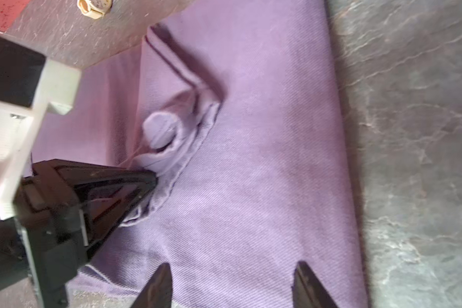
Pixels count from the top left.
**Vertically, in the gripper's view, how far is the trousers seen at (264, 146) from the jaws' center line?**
up: 4 mm

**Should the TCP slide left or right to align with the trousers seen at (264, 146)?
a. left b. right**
b

